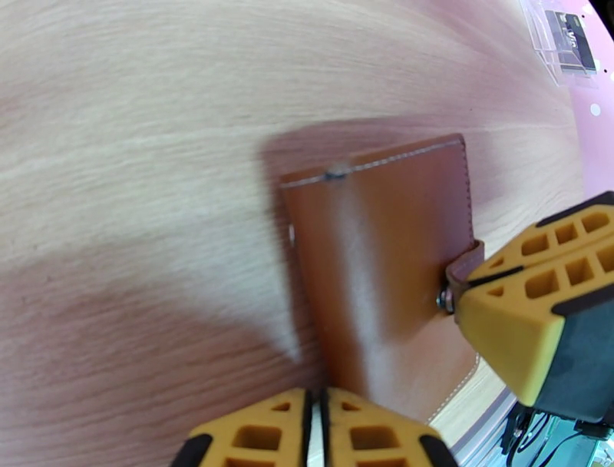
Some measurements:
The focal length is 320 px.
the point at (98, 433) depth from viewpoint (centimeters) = 6
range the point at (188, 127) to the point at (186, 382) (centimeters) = 6
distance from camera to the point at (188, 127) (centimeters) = 7
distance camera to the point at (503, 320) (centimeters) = 7
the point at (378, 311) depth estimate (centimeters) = 9
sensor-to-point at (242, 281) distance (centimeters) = 8
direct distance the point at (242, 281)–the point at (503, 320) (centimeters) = 7
